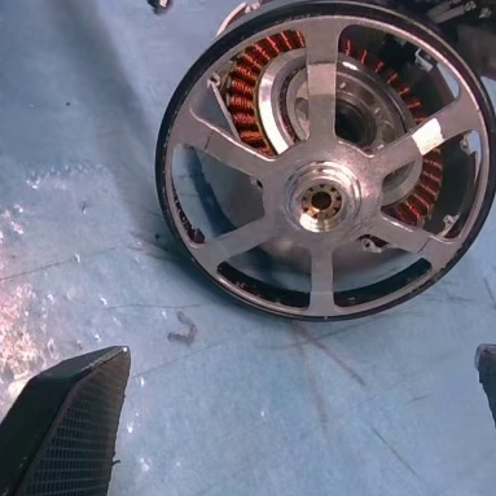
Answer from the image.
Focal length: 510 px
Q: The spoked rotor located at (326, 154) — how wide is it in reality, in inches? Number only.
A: 3.4
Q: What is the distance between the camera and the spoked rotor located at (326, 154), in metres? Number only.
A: 0.123
